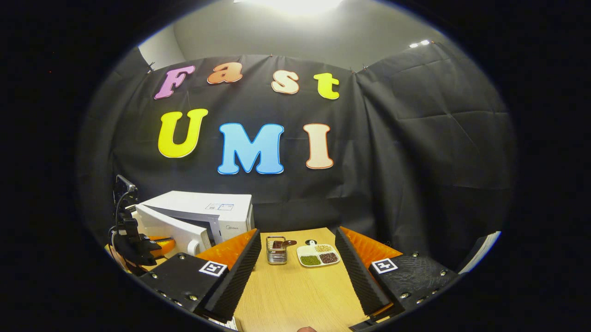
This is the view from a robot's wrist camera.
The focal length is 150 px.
direct distance the surface at x=303, y=210–the surface at x=228, y=227: 51.4 centimetres
larger camera distance the surface at x=228, y=227 or the surface at x=375, y=214: the surface at x=375, y=214
the surface at x=378, y=113 camera range: 79.1 centimetres
the surface at x=380, y=166 camera distance: 78.6 centimetres
estimated depth of the surface at x=303, y=210: 80.1 centimetres
the surface at x=285, y=178 depth value: 79.0 centimetres
depth of the surface at x=300, y=219: 79.5 centimetres
